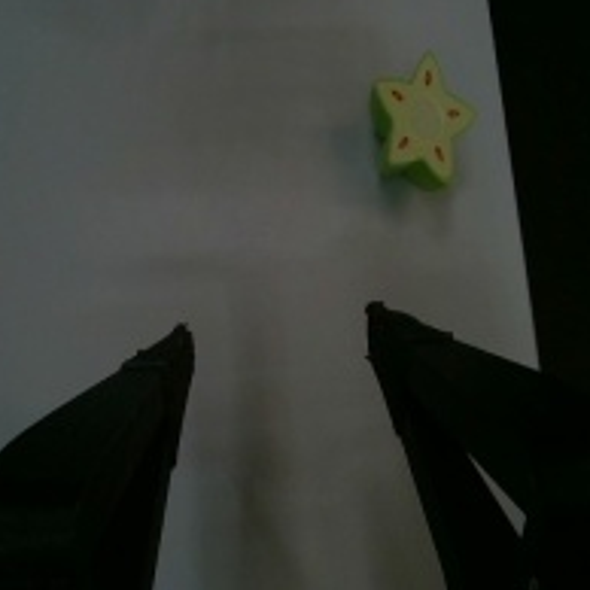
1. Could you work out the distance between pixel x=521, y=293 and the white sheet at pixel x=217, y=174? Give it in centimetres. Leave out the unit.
14.6
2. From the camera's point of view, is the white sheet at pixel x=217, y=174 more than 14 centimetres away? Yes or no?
yes
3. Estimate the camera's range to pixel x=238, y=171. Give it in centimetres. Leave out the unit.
21.2
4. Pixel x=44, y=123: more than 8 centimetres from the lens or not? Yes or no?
yes
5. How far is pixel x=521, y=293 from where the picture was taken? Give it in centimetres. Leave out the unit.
22.6
